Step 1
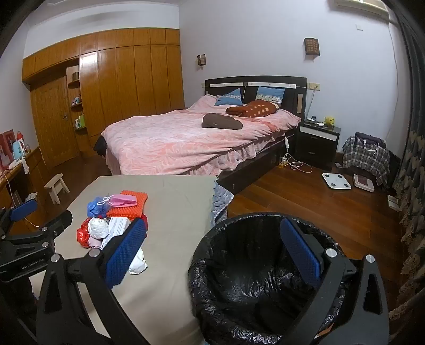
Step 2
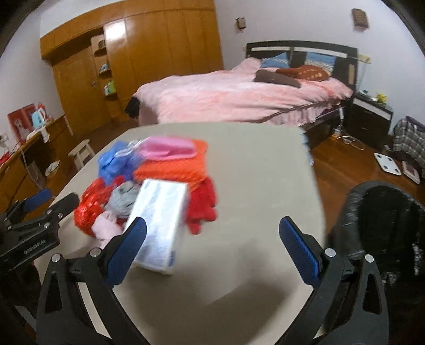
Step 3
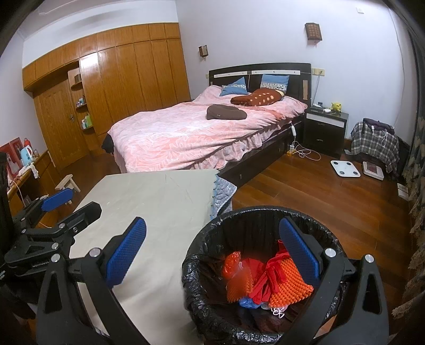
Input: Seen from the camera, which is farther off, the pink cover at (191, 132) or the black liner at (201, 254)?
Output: pink cover
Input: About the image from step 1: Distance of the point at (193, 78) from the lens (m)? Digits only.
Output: 3.03
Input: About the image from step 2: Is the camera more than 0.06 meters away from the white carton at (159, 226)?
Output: Yes
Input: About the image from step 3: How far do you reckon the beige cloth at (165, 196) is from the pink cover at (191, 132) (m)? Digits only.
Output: 0.58
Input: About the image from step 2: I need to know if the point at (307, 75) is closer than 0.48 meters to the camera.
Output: No
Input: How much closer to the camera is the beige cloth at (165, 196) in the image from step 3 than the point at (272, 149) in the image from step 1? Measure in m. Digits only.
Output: 0.98
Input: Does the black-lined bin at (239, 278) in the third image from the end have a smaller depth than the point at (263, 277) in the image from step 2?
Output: No
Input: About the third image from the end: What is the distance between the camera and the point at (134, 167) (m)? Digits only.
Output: 0.76
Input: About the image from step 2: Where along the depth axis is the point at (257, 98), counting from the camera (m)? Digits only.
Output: 0.70
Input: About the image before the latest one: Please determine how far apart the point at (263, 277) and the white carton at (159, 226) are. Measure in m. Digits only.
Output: 0.12
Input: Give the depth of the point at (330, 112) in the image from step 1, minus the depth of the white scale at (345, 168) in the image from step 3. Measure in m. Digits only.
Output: 0.29
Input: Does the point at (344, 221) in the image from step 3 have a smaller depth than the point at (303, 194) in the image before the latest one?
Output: No
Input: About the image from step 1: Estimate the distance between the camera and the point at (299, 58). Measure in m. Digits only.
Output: 1.48
